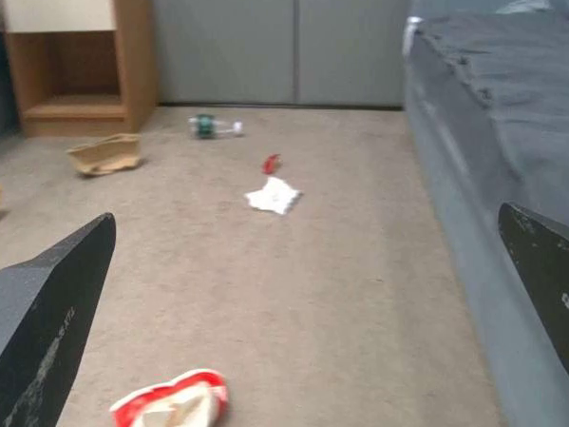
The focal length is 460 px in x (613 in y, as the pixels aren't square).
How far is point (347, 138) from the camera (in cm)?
148.1
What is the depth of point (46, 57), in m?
1.626
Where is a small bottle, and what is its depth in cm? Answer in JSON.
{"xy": [202, 125], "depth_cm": 148.8}
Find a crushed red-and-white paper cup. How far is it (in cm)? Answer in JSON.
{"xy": [164, 419], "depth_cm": 61.7}
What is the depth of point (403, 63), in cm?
162.8
